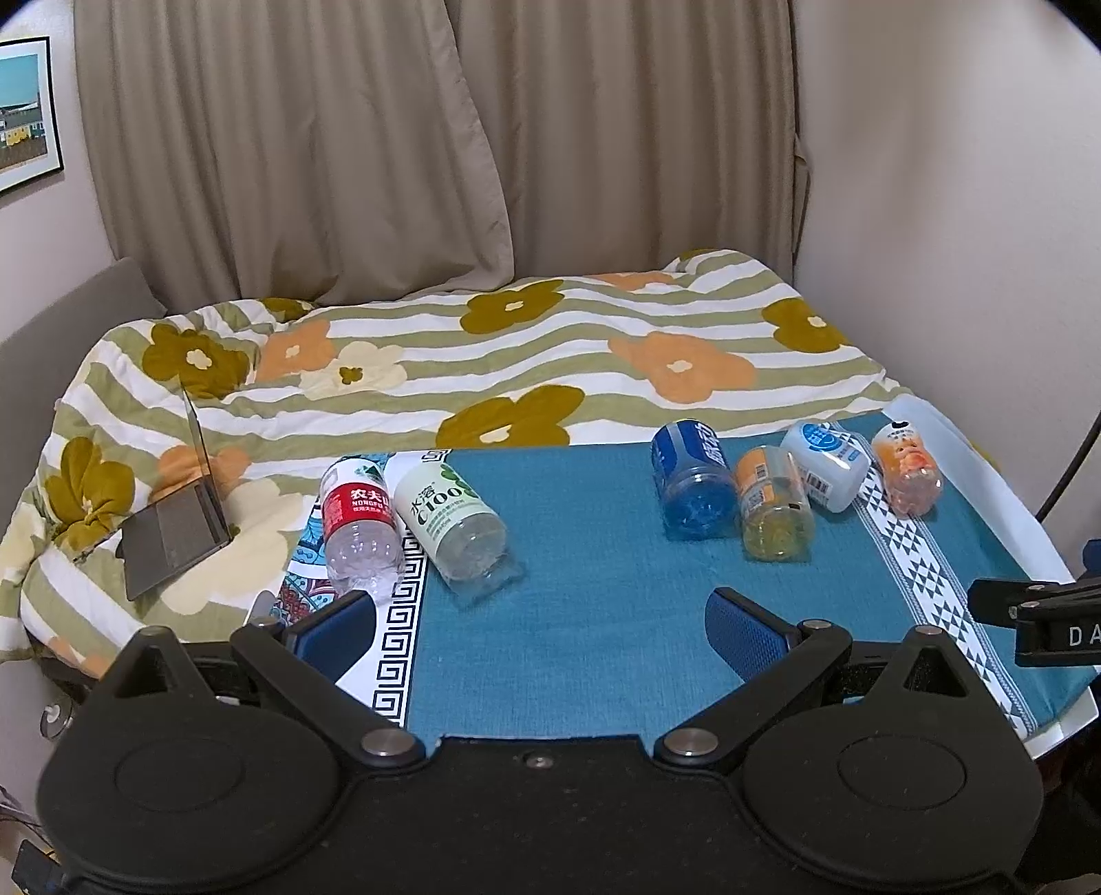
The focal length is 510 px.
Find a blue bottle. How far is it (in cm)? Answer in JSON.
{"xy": [692, 479], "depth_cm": 37.8}
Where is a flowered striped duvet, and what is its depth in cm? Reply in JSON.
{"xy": [482, 359], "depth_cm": 106.6}
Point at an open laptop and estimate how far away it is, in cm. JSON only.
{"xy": [179, 524], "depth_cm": 73.5}
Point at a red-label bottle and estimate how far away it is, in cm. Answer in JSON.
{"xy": [358, 531], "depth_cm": 37.0}
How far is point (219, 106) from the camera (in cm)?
97.7
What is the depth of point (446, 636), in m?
0.358
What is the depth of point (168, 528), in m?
0.727
